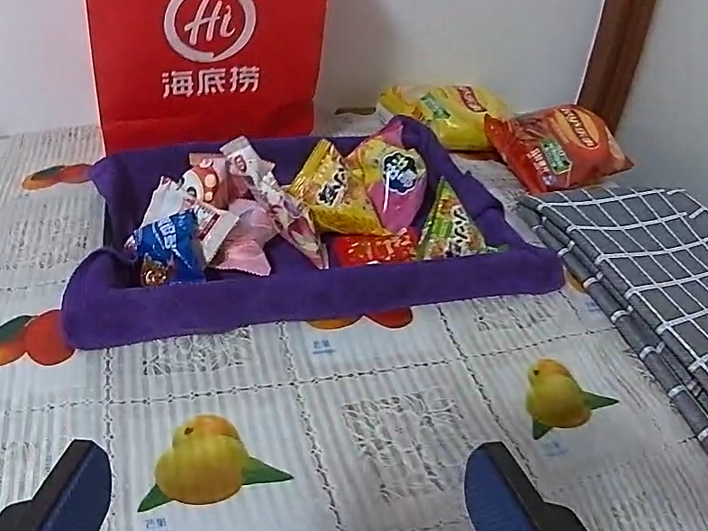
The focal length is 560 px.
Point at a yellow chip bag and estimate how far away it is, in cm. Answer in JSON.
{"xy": [330, 187], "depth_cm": 42.9}
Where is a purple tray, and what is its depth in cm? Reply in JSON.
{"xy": [104, 305], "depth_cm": 35.6}
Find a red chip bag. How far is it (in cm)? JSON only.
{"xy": [565, 146], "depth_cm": 55.4}
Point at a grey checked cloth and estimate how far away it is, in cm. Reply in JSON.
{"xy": [704, 313], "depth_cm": 38.6}
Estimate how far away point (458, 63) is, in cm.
67.3
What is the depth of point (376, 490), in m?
0.299
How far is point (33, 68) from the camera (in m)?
0.558
